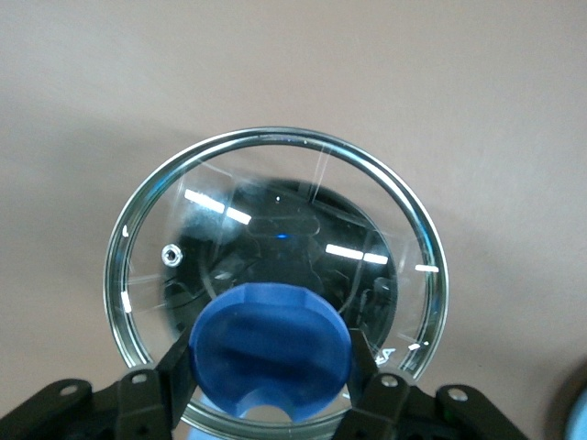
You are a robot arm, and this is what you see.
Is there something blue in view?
Yes, a blue cupped piece.

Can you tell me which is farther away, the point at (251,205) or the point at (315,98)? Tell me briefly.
Farther: the point at (315,98)

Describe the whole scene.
A round, see-through glass object with a thick rim fills the middle of the view, with bright light reflections and a dark round shape visible in it. Black gripper parts come in from the bottom, and a blue cupped piece sits between them. The background is a plain beige surface, with a bit of something dark and blue at the lower right edge.

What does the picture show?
A black gripper with a blue cupped piece is at a round, clear glass lid or dish against a plain beige surface.

